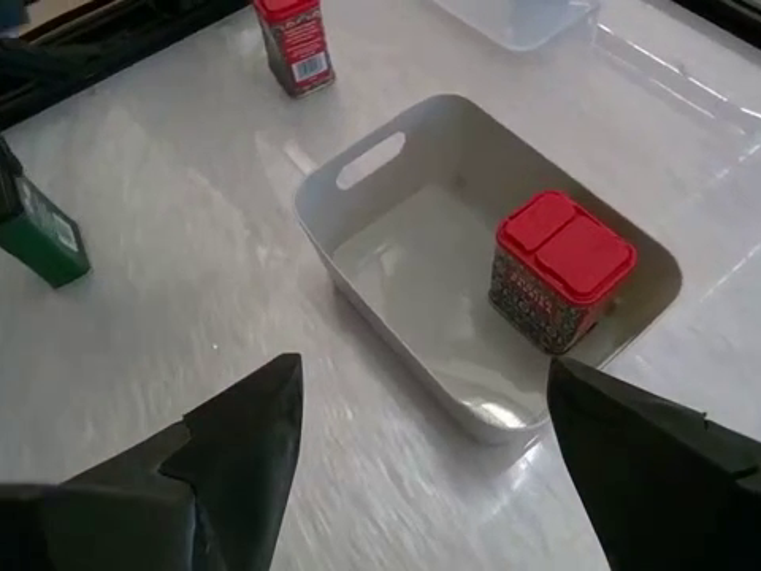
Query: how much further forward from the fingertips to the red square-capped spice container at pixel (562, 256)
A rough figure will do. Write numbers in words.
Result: Sixteen centimetres
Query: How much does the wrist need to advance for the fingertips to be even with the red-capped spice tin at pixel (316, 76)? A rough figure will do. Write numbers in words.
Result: Forty centimetres
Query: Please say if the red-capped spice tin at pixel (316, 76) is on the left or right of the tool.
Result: Left
